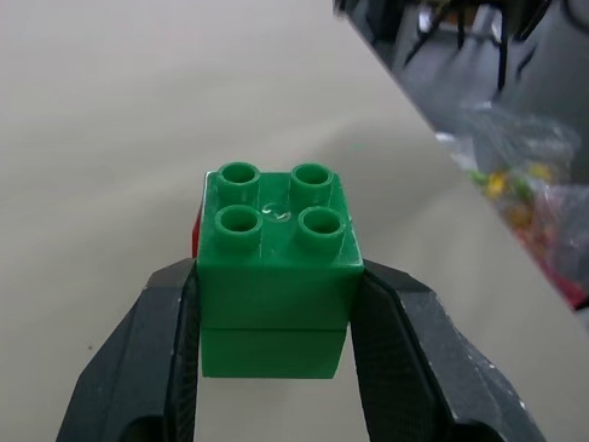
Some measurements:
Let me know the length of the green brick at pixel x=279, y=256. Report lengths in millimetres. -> 49
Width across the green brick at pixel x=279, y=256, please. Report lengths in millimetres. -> 32
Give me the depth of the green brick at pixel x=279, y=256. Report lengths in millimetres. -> 95
